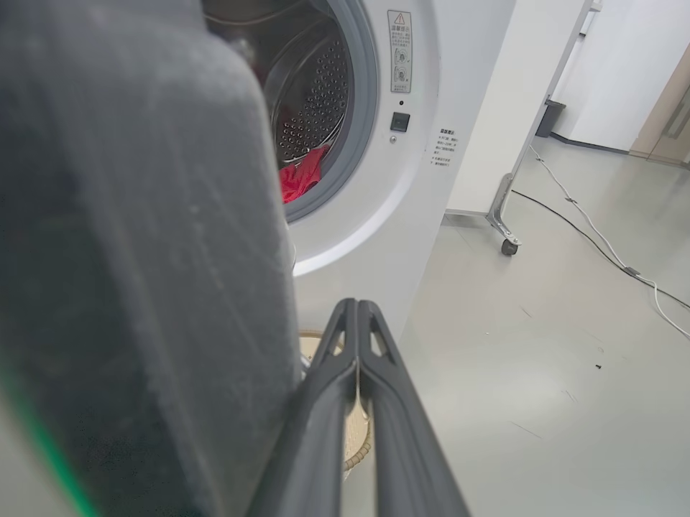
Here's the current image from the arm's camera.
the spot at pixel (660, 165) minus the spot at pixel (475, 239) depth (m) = 1.60
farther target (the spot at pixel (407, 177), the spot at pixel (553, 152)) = spot at pixel (553, 152)
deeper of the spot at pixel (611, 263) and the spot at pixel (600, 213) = spot at pixel (600, 213)
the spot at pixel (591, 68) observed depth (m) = 2.37
